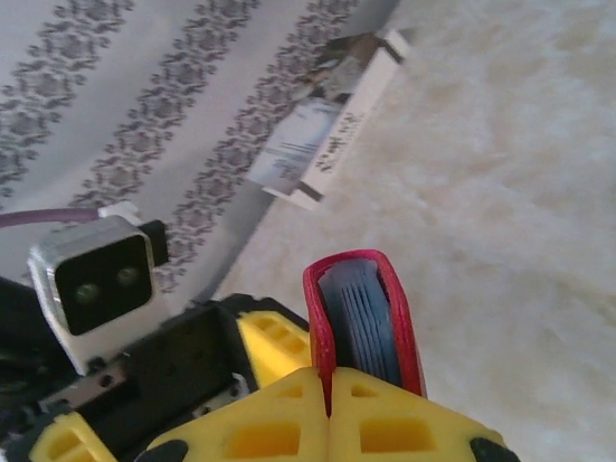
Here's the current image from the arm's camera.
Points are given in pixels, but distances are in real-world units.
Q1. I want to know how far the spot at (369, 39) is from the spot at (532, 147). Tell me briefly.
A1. Just about 33.2 centimetres.

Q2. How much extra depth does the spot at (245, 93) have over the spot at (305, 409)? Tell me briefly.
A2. Approximately 62.4 centimetres.

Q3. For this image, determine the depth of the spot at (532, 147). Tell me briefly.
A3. I'd estimate 38.2 centimetres.

